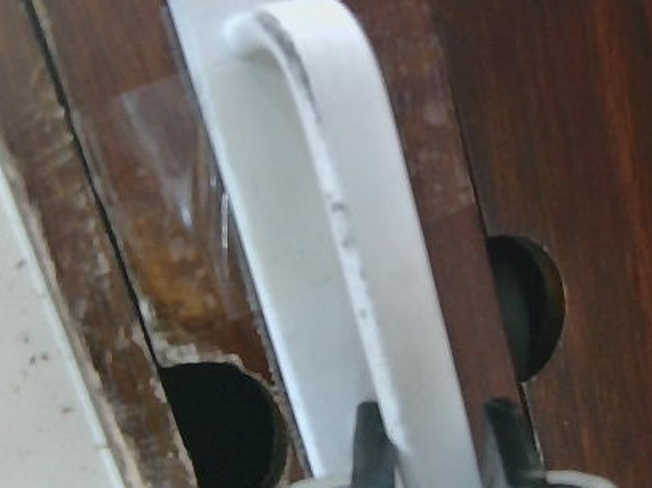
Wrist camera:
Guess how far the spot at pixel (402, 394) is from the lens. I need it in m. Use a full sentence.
The spot at pixel (402, 394) is at a depth of 0.130 metres.
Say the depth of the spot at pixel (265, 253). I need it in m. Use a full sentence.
The distance between the lens and the spot at pixel (265, 253) is 0.148 metres.
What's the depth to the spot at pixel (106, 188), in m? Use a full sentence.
The spot at pixel (106, 188) has a depth from the camera of 0.143 metres.
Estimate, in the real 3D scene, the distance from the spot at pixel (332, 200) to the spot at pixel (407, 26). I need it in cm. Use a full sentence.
The spot at pixel (332, 200) and the spot at pixel (407, 26) are 5.9 centimetres apart.
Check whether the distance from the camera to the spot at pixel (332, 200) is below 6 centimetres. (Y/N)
N
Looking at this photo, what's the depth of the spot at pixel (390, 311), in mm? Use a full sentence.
The distance from the camera to the spot at pixel (390, 311) is 128 millimetres.
